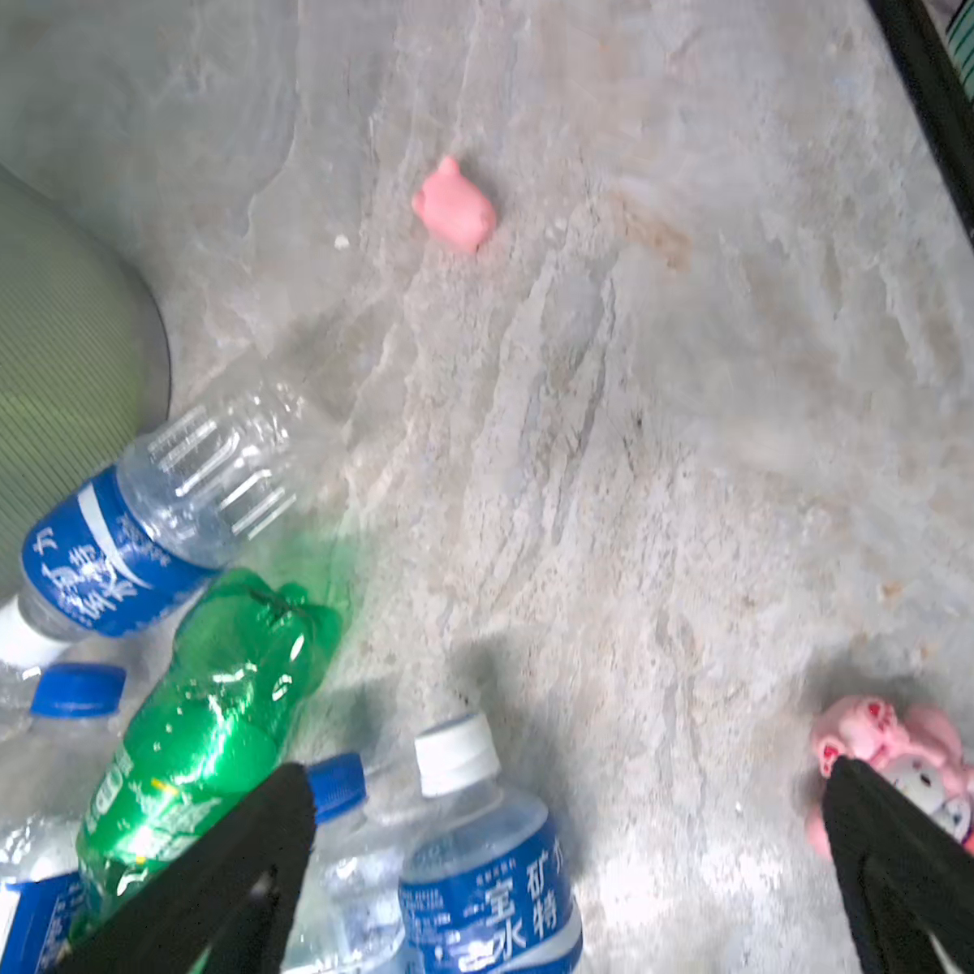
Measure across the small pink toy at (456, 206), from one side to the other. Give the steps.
Actual size ~ 3.1 cm
Opposite edges: (429, 229), (477, 190)
Size in the image = sqrt((477 - 429)**2 + (229 - 190)**2) = 62 px
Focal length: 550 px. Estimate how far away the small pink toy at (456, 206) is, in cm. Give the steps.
Distance = focal length * actual size / size in the image = 550 * 3.1 / 62 = 27.5 cm
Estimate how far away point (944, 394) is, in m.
0.262
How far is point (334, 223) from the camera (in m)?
0.306
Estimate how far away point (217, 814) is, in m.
0.210
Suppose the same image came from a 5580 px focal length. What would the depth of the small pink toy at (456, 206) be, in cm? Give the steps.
Distance = focal length * actual size / size in the image = 5580 * 3.1 / 62 = 279.0 cm
